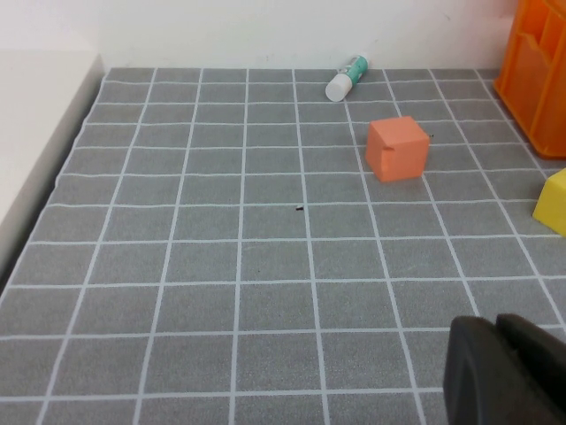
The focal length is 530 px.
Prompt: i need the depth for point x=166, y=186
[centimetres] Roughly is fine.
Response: Depth: 42 cm.

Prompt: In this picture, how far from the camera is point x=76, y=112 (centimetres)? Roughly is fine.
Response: 51 cm from the camera.

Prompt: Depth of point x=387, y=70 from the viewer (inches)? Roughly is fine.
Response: Approximately 23 in.

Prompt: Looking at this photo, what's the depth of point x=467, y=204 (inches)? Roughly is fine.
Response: Roughly 16 in.

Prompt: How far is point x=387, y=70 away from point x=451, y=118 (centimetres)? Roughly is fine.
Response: ~11 cm

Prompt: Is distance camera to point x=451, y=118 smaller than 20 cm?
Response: No.

